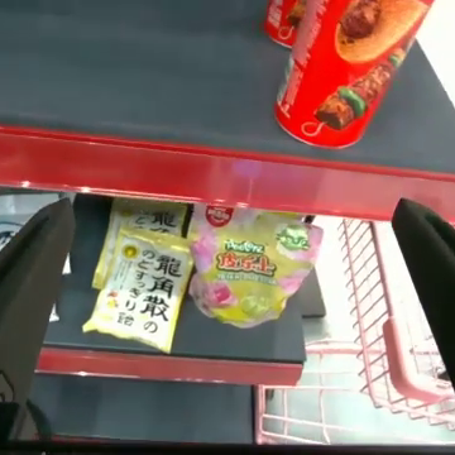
Looking at the picture, what's the actual width of the yellow packet at x=145, y=285?
(1) 12 cm (2) 21 cm (3) 38 cm (4) 6 cm
Answer: 1
In this picture, how far from the camera is the yellow packet at x=145, y=285?
(1) 128 cm (2) 64 cm (3) 257 cm (4) 515 cm
Answer: 2
Guess the length of the yellow packet at x=145, y=285.
(1) 27 cm (2) 8 cm (3) 18 cm (4) 12 cm
Answer: 3
Taking depth into account, what's the distance between the yellow packet at x=145, y=285 and the green packet at x=252, y=264?
(1) 18 cm (2) 35 cm
Answer: 1
How much distance separates the camera from the green packet at x=252, y=264?
(1) 108 cm (2) 29 cm (3) 56 cm
Answer: 3
